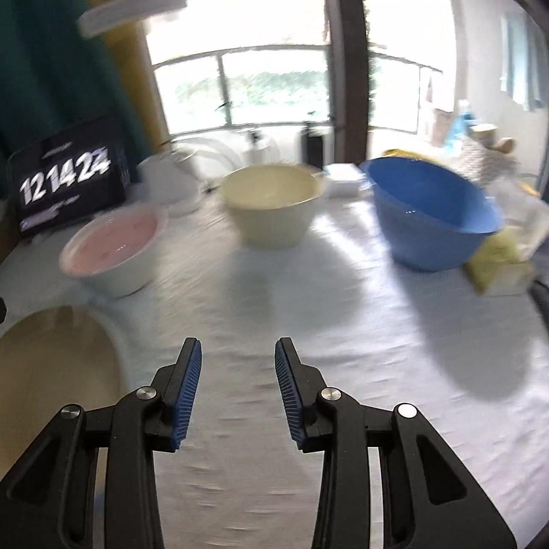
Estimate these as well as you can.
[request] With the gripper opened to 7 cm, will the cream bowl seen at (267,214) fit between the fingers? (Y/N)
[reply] N.
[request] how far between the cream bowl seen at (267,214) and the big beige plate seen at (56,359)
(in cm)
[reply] ~24.3 cm.
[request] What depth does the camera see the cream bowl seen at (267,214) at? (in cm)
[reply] ~23.0 cm.
